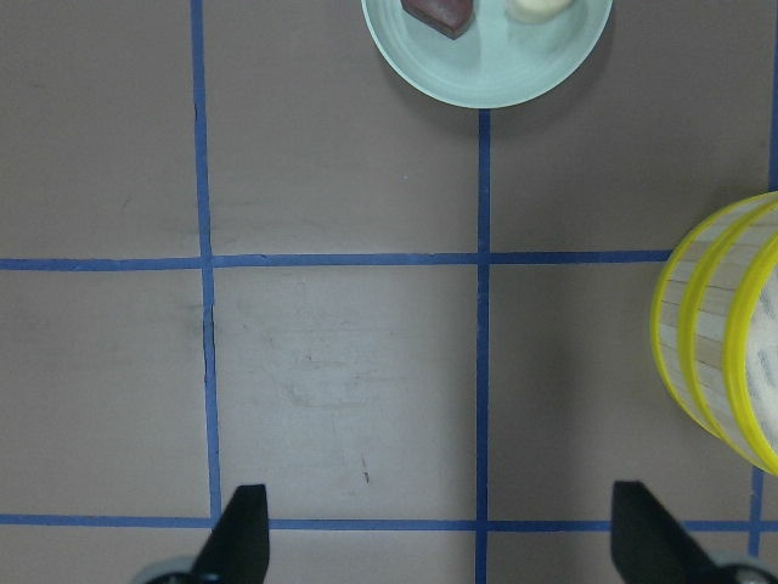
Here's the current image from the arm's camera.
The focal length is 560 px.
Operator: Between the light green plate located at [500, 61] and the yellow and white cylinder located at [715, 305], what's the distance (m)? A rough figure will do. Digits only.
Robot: 0.25
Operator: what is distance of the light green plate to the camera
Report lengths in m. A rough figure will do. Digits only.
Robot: 0.46
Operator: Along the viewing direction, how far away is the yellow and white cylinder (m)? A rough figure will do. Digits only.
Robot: 0.38
